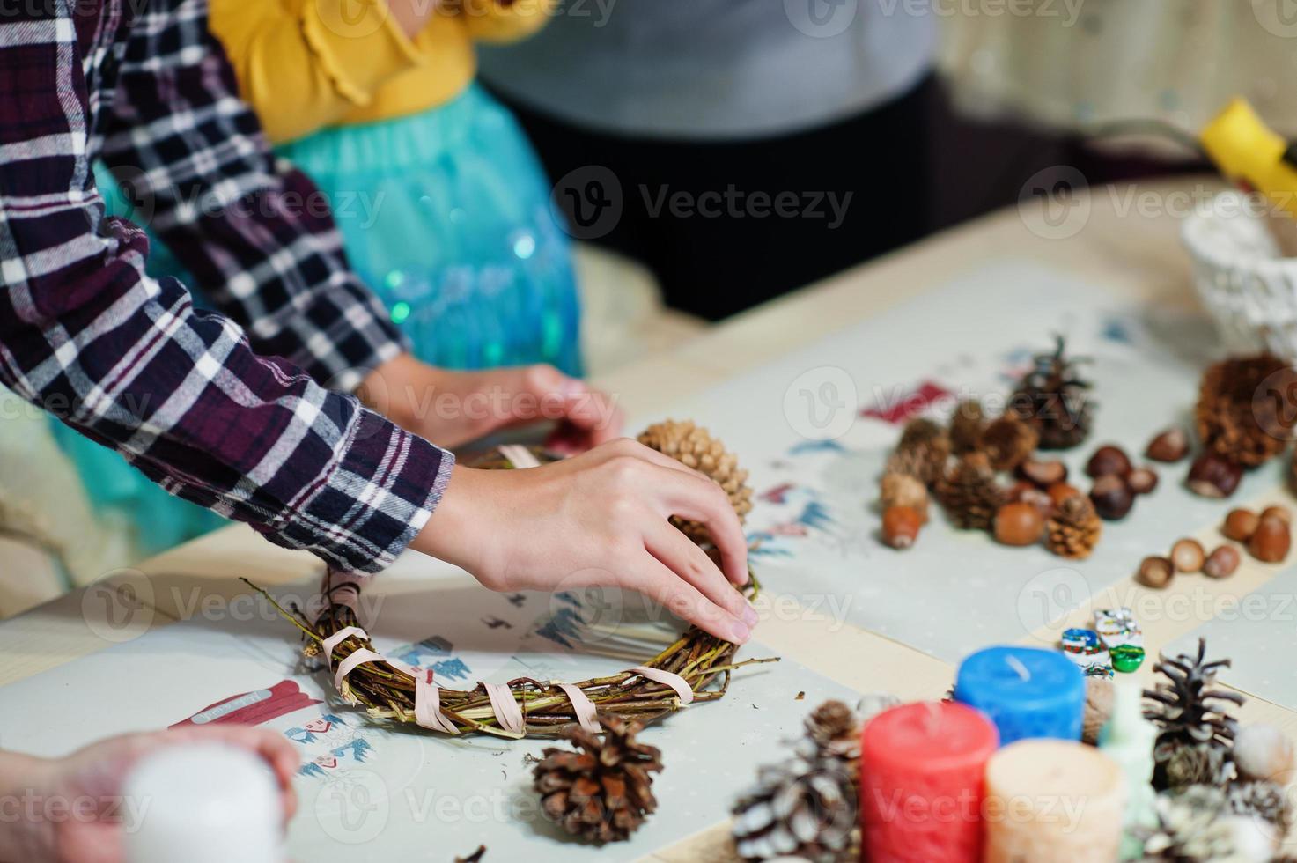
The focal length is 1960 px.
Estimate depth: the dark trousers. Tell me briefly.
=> Maybe 211.0cm.
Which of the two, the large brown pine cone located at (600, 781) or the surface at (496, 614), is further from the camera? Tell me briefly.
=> The surface at (496, 614), I'd say.
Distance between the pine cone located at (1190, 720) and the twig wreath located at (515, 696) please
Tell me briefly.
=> The distance is about 33.2cm.
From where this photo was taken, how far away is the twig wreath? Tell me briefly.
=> It's about 99.7cm away.
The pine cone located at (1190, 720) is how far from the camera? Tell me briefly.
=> The depth is 93.4cm.
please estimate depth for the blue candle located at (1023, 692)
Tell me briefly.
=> Depth: 89.9cm.
